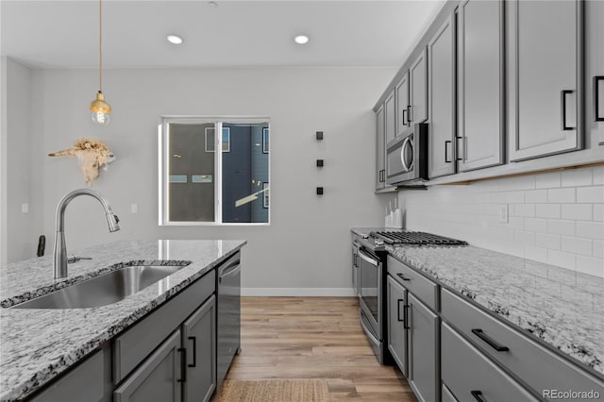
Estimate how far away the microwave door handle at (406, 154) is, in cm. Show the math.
Endpoints: (406, 137), (406, 171)
Actual size ≈ 27.1 cm
Size in the image = 171 − 137 = 34 px
Focal length ≈ 340 px
Depth = focal length × actual size / size in the image = 340 × 27.1 / 34 = 271.0 cm
